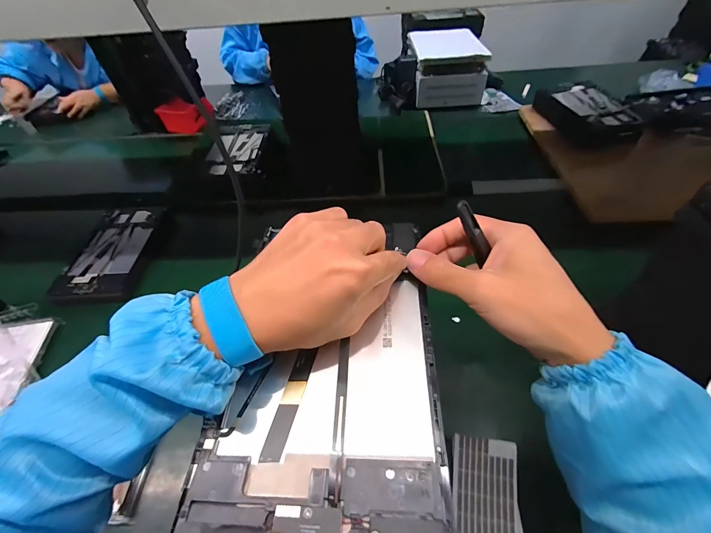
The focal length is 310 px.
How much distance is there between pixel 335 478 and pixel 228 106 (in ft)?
4.11

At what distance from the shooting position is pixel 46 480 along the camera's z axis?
0.17 m

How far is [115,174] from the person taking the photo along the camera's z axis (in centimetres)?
132.4

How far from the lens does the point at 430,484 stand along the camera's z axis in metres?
0.17

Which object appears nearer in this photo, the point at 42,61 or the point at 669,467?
the point at 669,467

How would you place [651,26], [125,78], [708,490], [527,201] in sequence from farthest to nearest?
[651,26] → [125,78] → [527,201] → [708,490]

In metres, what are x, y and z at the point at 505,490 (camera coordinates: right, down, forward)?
(0.171, 0.256, 0.359)

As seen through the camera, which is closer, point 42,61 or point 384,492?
point 384,492

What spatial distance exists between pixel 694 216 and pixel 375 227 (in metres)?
0.36

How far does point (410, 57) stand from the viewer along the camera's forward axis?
93.8 centimetres

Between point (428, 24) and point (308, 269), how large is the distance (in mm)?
1356

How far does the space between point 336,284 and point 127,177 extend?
159.4 cm

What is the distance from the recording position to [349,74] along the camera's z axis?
0.63m

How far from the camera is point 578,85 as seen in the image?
896mm

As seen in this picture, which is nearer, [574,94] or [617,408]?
[617,408]

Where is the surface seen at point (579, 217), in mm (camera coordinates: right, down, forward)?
(455, -99, 637)

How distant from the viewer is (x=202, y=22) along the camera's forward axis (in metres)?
0.25

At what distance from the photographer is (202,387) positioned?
174 mm

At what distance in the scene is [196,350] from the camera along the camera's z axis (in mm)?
174

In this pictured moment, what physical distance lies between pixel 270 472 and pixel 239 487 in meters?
0.02

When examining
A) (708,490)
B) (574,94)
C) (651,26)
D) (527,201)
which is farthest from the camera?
(651,26)

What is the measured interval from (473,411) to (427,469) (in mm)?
352

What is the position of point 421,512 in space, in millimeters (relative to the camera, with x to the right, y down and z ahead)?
(34, 126, 160)
